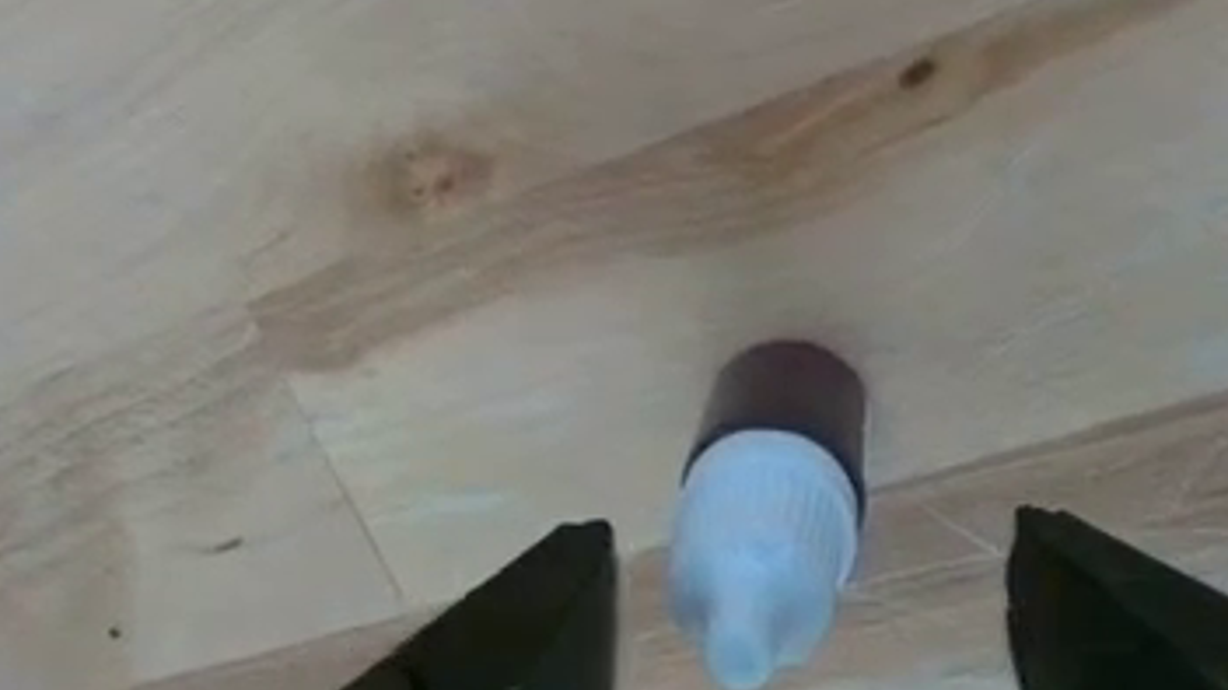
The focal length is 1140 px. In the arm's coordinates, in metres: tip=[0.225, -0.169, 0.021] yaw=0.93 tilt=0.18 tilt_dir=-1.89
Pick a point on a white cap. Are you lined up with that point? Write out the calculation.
White cap: pixel (771, 502)
Where the gripper would land: (803, 542)
Gap right in the picture ≈ -0.003 m
Gap up in the picture ≈ 0.009 m
Picture right, in the arm's axes = (cos(yaw), sin(yaw)) = (cos(0.93), sin(0.93)) = (0.598, 0.802)
Picture up, in the arm's axes = (-sin(yaw), cos(yaw)) = (-0.802, 0.598)
Move = gap right · picture right + gap up · picture up = -0.003 · (0.598, 0.802) + 0.009 · (-0.802, 0.598) = (-0.009, 0.003) m
New position = tip + move = (0.225, -0.169) + (-0.009, 0.003) = (0.216, -0.166) m
Distance to move = √((-0.009)² + 0.003²) = 0.009 m
Lined up (within 0.02 m)? 0.009 < 0.02, so yes
